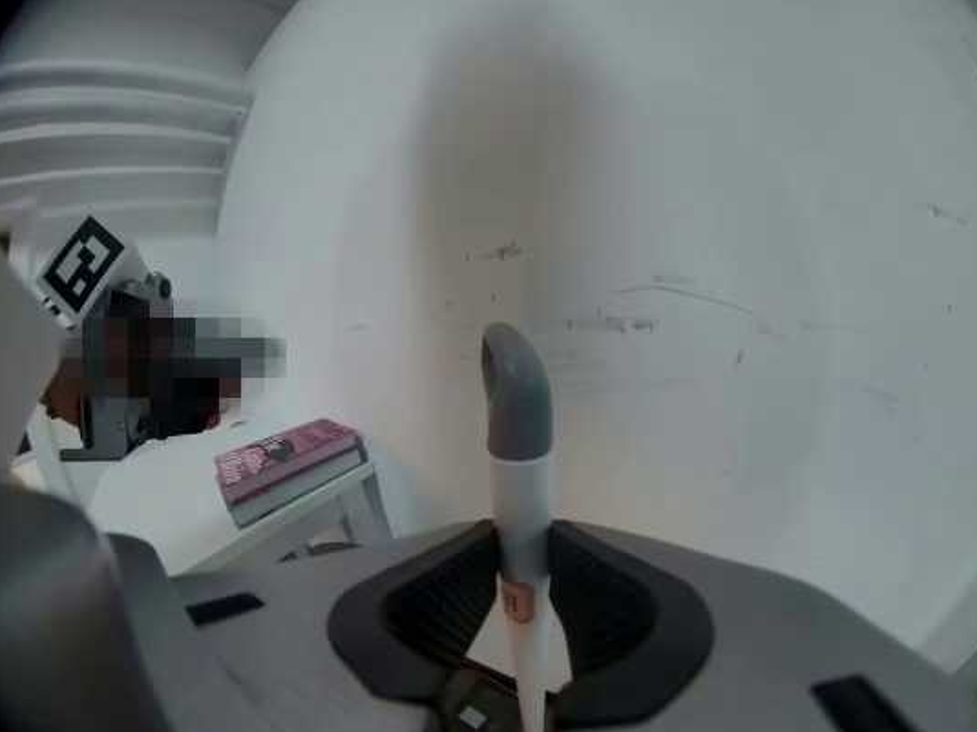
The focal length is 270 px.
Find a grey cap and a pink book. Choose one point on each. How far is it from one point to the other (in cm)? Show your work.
Grey cap: at (515, 382), depth ≈ 9.1 cm
Pink book: at (322, 437), depth ≈ 43.4 cm
Difference across the image ≈ 37.4 cm
Depth difference = 43.4 - 9.1 = 34.3 cm
Total distance = sqrt(difference across the image^2 + depth difference^2) = sqrt(37.4^2 + 34.3^2) = 50.7 cm
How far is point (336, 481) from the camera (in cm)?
41.7
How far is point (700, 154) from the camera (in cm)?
17.8
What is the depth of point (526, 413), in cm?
9.2
